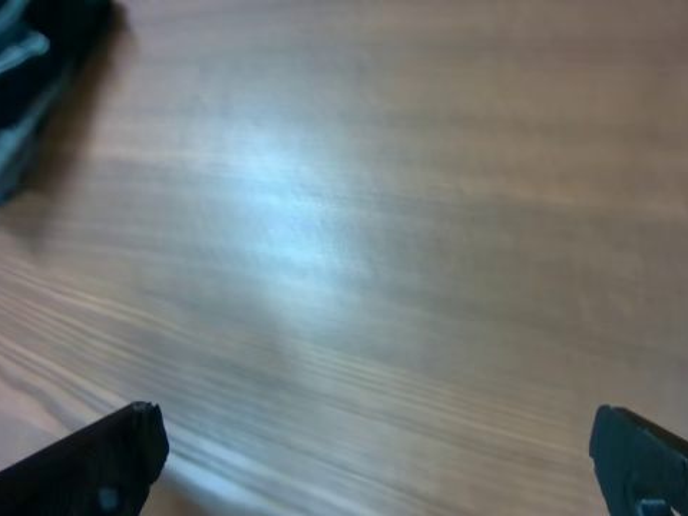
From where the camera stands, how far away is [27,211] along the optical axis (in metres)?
0.519

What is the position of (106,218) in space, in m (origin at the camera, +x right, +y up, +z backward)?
(-0.229, 0.038, -0.466)

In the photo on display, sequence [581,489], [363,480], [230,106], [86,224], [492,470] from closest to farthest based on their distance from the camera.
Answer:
[581,489] → [492,470] → [363,480] → [230,106] → [86,224]

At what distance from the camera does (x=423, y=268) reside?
1.059 ft

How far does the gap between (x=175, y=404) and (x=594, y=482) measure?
1.037 ft

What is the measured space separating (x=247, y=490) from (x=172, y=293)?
0.573ft

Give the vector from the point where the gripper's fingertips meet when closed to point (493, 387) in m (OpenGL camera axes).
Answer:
(0.089, -0.048, -0.196)

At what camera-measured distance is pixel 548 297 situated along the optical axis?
28.5 cm

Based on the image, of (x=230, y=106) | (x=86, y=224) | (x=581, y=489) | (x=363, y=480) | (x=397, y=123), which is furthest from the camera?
(x=86, y=224)

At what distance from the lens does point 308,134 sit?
38.1 centimetres

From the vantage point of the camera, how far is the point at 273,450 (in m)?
0.351

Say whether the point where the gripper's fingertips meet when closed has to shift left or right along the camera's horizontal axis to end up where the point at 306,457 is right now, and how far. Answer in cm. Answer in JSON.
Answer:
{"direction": "left", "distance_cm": 3.4}

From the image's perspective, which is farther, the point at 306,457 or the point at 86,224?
the point at 86,224

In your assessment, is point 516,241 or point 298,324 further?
point 298,324

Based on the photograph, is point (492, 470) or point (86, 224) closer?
point (492, 470)

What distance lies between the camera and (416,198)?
333mm

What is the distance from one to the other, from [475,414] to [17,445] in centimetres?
44.3

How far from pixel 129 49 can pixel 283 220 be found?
277 mm

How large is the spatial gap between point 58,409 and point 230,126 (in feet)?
1.015

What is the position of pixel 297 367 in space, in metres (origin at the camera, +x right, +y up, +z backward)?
(-0.034, -0.082, -0.353)

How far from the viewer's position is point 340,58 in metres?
0.380

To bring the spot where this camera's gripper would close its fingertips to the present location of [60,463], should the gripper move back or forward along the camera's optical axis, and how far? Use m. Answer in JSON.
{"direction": "back", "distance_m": 0.026}

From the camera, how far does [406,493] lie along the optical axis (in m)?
0.305

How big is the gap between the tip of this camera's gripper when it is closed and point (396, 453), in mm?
239

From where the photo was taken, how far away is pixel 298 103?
390 millimetres

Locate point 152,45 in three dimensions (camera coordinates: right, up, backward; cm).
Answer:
(-19.2, 21.4, -48.0)

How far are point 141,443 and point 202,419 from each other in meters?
0.316
